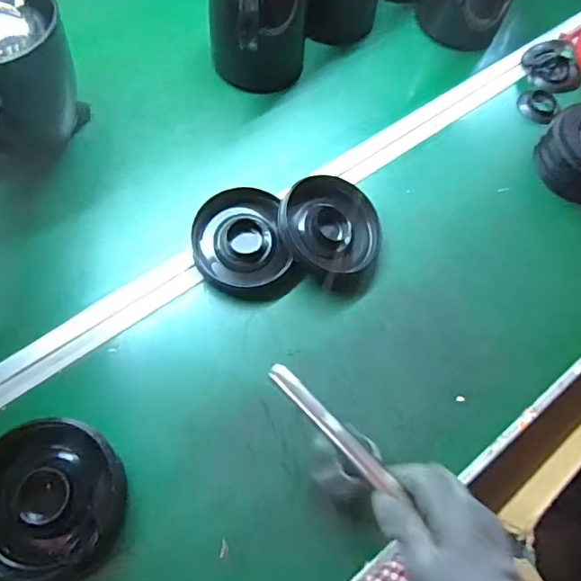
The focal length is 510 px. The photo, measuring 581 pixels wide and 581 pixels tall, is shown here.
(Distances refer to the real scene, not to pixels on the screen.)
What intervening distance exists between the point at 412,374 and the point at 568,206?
31.3 cm

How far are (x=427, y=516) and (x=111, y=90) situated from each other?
593 millimetres

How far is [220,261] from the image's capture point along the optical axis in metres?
0.580

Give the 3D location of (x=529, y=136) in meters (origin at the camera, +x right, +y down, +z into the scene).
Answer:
(0.329, -0.216, 0.680)

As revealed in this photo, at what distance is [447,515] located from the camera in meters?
0.402

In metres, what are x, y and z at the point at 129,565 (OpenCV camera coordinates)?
(-0.145, 0.244, 0.496)

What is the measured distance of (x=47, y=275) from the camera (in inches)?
22.71

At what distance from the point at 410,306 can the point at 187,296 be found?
25.1cm

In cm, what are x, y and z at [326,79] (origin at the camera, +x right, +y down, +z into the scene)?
(5.1, -30.4, 70.1)

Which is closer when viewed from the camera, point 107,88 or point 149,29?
point 107,88

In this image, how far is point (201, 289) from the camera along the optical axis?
0.577 m

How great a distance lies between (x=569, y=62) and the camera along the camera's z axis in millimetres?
705

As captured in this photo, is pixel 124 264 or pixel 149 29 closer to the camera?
pixel 124 264

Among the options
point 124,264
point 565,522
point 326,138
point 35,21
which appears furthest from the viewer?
point 565,522

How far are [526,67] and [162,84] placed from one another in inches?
20.94

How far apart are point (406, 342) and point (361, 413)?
9.4 cm

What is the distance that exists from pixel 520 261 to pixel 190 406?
1.407 ft

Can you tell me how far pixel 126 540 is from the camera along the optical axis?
501 mm

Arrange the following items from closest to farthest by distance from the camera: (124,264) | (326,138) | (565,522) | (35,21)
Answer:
(35,21) < (124,264) < (326,138) < (565,522)

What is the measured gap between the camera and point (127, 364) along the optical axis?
545 millimetres

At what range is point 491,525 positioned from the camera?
412 millimetres

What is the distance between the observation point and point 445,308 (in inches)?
23.15
